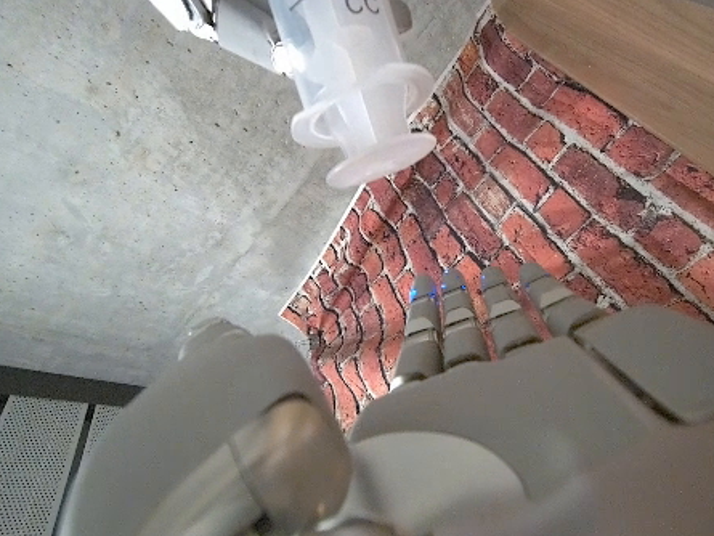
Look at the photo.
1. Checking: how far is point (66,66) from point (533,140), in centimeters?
89 centimeters.
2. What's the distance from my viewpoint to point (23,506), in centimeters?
106 centimeters.
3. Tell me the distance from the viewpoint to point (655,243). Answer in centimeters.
47 centimeters.
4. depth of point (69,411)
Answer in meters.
1.24 meters.
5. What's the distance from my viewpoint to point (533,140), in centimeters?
68 centimeters.
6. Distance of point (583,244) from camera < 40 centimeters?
No.
